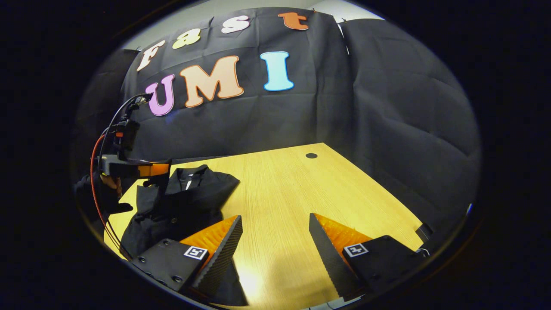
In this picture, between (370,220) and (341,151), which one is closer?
(370,220)

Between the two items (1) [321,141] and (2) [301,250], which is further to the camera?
(1) [321,141]

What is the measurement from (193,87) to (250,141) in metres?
0.526

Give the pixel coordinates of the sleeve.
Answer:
(151, 191)

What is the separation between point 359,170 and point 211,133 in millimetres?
797

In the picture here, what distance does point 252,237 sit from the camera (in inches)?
10.58

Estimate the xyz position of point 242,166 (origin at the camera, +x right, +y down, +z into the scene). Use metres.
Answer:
(-0.125, -0.009, 0.595)

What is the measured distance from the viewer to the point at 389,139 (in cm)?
57.5

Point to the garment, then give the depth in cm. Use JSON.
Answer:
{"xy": [189, 206], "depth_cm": 33.6}

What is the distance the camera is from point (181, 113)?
67.3cm

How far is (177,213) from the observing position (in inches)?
12.62

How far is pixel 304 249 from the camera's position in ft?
0.744

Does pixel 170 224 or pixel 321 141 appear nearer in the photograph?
pixel 170 224

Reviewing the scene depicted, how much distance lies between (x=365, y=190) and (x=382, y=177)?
20.21 inches

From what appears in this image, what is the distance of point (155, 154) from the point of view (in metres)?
0.787

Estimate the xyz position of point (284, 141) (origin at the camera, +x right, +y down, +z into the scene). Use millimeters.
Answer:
(70, -178, 819)

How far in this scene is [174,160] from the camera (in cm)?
83.8

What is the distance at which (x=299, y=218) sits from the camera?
1.016ft

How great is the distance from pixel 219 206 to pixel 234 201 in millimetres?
50
